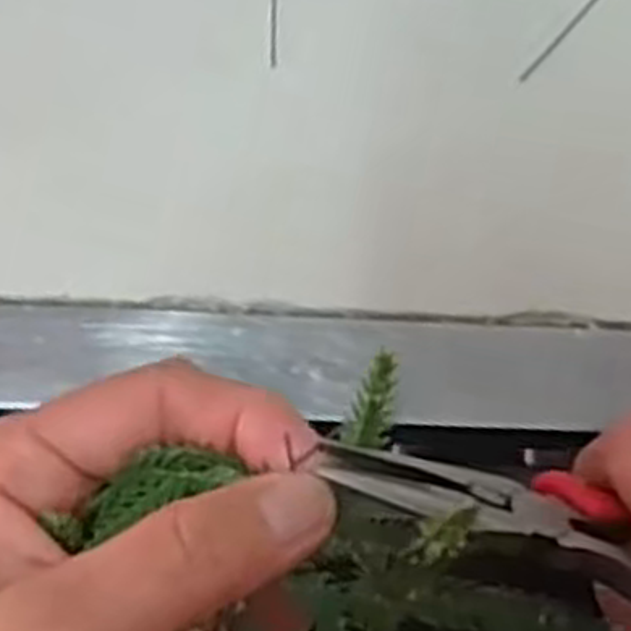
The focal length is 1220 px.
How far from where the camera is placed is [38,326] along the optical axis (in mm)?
322

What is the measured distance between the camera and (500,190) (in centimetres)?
33.7

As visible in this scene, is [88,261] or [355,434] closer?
[355,434]

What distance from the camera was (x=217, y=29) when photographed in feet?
1.15

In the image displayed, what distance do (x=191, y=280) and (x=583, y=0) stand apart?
0.456 ft

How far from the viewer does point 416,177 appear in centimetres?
33.8

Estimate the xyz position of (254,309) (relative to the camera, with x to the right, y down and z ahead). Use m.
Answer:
(-0.016, -0.002, 0.326)

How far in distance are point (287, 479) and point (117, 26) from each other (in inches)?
6.83

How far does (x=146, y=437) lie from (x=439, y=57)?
15.4 cm

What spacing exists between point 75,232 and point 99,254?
11 mm

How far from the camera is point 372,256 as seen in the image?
0.33 m

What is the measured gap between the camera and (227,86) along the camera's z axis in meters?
0.34

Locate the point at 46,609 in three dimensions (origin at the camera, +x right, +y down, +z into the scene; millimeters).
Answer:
(-49, 53, 221)

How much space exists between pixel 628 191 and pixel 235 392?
5.64 inches

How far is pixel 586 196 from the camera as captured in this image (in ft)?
1.10

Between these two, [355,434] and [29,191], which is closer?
[355,434]

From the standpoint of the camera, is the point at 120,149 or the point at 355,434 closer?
the point at 355,434

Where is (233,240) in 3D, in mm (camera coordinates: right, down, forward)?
(-22, -21, 333)

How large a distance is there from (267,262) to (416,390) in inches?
2.09

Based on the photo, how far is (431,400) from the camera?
324 millimetres

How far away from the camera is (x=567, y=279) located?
0.33 metres
